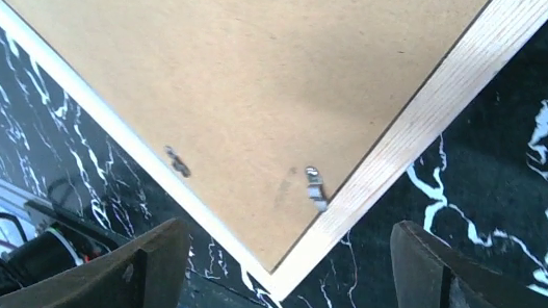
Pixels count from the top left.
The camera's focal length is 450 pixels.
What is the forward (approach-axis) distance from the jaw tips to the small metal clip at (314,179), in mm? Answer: 60
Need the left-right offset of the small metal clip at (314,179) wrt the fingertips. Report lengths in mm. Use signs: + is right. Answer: 11
